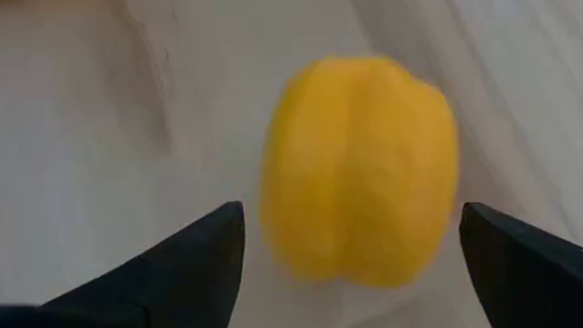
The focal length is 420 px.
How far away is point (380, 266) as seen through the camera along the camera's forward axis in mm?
138

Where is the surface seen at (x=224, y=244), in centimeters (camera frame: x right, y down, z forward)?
(-1.4, 1.7, 8.9)

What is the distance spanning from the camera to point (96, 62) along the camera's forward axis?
0.697ft

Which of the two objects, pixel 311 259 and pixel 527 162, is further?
pixel 527 162

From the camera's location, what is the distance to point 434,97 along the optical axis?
0.14 metres

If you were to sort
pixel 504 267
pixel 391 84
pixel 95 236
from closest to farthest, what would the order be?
pixel 504 267, pixel 391 84, pixel 95 236

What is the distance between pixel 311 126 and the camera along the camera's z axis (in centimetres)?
13.5

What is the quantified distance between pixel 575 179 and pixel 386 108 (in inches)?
5.10

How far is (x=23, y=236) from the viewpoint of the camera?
19.3 centimetres

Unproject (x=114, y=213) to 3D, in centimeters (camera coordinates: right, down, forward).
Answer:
(-7.9, 2.2, 19.5)

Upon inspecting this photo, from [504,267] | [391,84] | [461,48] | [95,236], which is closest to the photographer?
[504,267]

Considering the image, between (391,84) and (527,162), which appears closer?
(391,84)

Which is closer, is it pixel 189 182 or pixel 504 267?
pixel 504 267

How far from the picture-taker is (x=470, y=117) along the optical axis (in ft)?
0.67

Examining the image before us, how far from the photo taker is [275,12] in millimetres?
219

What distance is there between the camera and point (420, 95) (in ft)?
0.45

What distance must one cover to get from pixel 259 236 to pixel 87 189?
3.22 inches

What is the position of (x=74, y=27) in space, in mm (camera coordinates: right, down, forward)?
(-110, -69, 217)

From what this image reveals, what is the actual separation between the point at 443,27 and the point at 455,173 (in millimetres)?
111

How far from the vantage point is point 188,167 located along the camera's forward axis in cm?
20.0

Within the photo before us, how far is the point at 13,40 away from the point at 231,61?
0.11 metres

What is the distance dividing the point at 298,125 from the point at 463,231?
0.06 metres

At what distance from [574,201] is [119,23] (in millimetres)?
243
